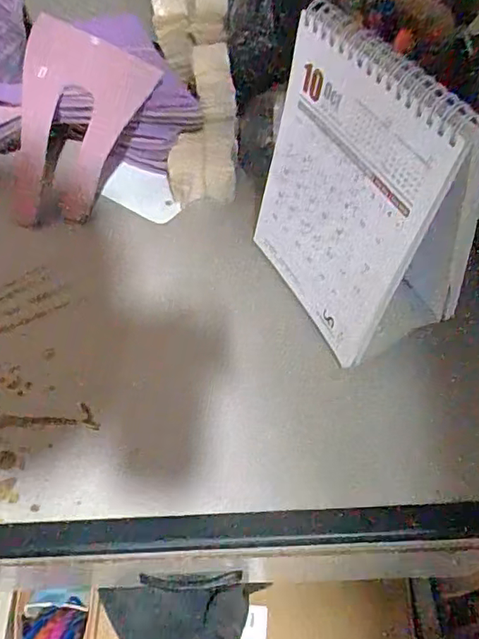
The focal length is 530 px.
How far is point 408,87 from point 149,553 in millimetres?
303

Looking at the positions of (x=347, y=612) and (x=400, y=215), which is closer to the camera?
(x=400, y=215)

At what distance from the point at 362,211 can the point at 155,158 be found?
0.826 feet

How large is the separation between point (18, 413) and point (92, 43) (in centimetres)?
31.5

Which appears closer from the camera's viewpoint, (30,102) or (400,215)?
(400,215)

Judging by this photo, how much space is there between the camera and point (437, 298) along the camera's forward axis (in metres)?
0.360

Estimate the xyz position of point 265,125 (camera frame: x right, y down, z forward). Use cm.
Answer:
(2.3, -17.4, 47.5)

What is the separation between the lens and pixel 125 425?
1.222ft

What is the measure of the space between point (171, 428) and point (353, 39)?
268mm

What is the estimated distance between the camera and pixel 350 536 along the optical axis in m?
0.324

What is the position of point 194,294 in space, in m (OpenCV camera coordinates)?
(-0.037, -0.021, 0.433)

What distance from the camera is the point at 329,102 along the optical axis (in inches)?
12.56

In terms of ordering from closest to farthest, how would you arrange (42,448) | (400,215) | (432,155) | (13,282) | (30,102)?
(432,155) → (400,215) → (42,448) → (13,282) → (30,102)

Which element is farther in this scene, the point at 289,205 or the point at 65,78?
the point at 65,78

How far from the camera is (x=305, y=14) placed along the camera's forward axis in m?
0.339

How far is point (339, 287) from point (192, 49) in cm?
29.7

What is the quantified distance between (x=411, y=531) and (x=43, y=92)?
0.458 metres

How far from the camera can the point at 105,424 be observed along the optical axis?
0.371 metres

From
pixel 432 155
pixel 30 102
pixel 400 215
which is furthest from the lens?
pixel 30 102

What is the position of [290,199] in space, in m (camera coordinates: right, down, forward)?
(0.038, -0.088, 0.391)

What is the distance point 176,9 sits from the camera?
523mm

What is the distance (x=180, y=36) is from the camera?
50.6 centimetres

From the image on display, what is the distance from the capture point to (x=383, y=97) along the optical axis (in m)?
0.282
